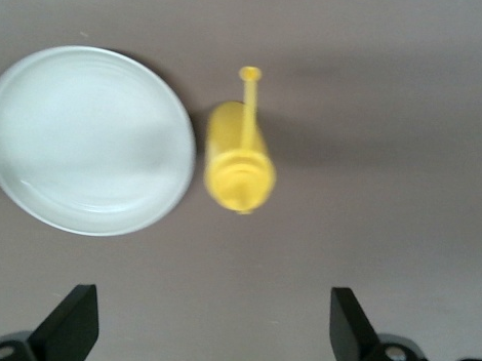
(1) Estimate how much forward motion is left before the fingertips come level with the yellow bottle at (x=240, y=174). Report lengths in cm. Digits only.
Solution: 11.4
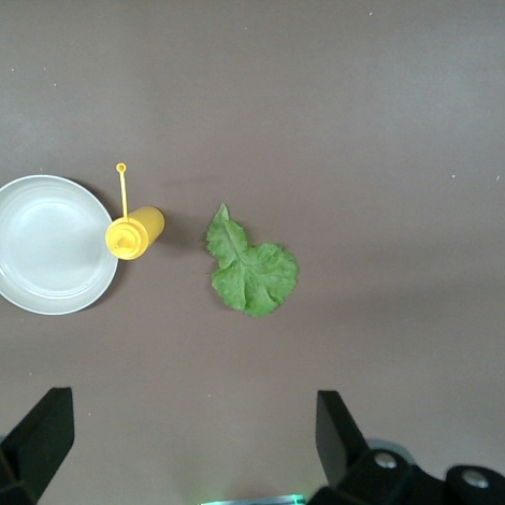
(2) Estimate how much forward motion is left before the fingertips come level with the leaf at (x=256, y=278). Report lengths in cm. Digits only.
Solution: 43.7
